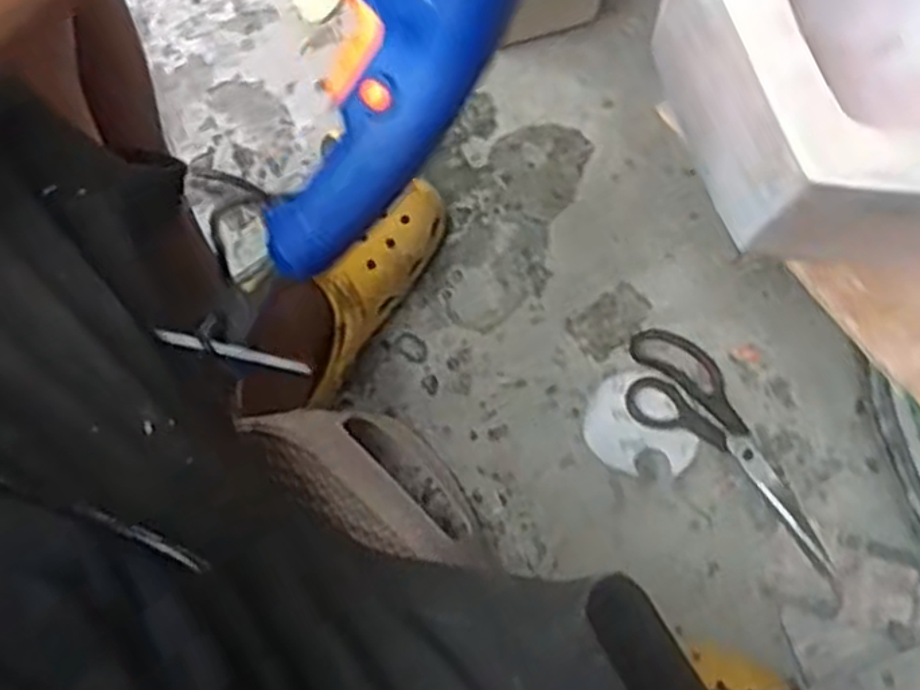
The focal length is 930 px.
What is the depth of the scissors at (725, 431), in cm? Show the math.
Edge pixels: (624, 395), (833, 565)
Physical size across the view ≈ 22.0 cm
Size in the image = √((833 - 624)² + (565 - 395)²) = 269 px
Distance = focal length × physical size / size in the image = 930 × 22.0 / 269 = 76.1 cm
